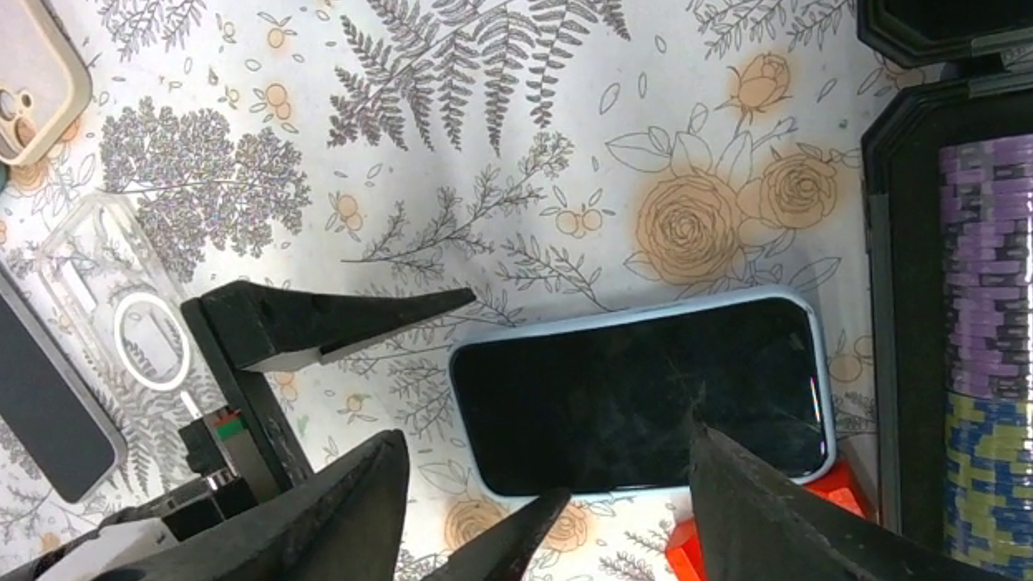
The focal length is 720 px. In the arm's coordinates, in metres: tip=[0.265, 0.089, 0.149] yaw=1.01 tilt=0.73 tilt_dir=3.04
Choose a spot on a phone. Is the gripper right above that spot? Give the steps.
Phone: at (581, 392)
Going straight down, the gripper lands at: (680, 326)
Offset right in the picture ≈ -0.039 m
Offset up in the picture ≈ -0.029 m
Picture right, in the arm's axes = (cos(yaw), sin(yaw)) = (cos(1.01), sin(1.01)) = (0.532, 0.847)
Picture up, in the arm's axes = (-sin(yaw), cos(yaw)) = (-0.847, 0.532)
Move = offset right × picture right + offset up × picture up = -0.039 × (0.532, 0.847) + (-0.029) × (-0.847, 0.532) = (0.004, -0.048) m
Target = tip + move = (0.265, 0.089) + (0.004, -0.048) = (0.269, 0.041) m
Distance to move = √(0.004² + (-0.048)²) = 0.048 m
Lined up (within 0.02 m)? 0.048 ≥ 0.02, so no
